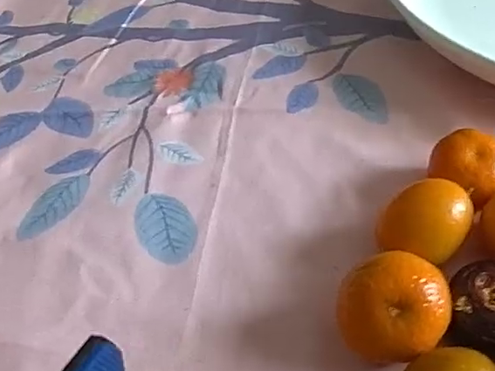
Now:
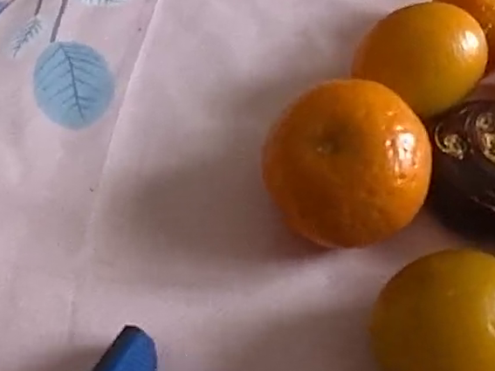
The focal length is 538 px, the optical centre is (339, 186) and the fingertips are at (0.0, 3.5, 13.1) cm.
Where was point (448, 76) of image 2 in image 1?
[445, 235]
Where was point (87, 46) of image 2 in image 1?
[174, 198]
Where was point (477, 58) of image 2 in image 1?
[464, 218]
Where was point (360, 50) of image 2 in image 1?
[382, 216]
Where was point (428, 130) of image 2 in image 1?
[450, 292]
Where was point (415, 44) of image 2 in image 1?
[414, 211]
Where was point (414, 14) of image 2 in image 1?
[419, 191]
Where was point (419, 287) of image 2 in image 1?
out of view
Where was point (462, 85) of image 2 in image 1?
[455, 241]
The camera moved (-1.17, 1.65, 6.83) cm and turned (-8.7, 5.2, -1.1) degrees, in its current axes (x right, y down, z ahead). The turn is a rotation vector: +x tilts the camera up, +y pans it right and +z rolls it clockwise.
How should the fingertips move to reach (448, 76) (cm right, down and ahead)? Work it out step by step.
Match in image 1: (445, 235)
Lens distortion: small
Corrected for the turn = (445, 235) rotated by (8.7, -5.2, 1.1) degrees = (395, 155)
Shift in y = 155 - 76 = 79 px
Pixels from centre = 155 - 186 = -31 px
Depth = (focal length * move down - pixels from centre * move ahead) / shift = (538 * 1.65 - (-31) * 6.83) / 79 = (887.7 - (-211.73)) / 79 = 1099.43 / 79 = 13.9 cm
Right of the camera = (x - centre x) * depth / focal length = (448 - 339) * 13.9 / 538 = 2.8 cm
Down from the camera = (y - centre y) * depth / focal length = (76 - 186) * 13.9 / 538 = -2.8 cm
From the fingertips = (right, down, depth) - fingertips = (2.8, -2.8, 13.9) - (0.0, 3.5, 13.1) = (2.8, -6.3, 0.8) cm
Between the fingers? no
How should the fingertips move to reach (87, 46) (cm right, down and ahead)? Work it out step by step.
Match in image 1: (174, 198)
Lens distortion: too large to triangulate
Estimated depth: about 17.0 cm
Right of the camera: about -8.9 cm
Down from the camera: about -4.9 cm
From the fingertips = (right, down, depth) - fingertips = (-8.9, -4.9, 17.0) - (0.0, 3.5, 13.1) = (-8.9, -8.4, 3.9) cm
Between the fingers? no
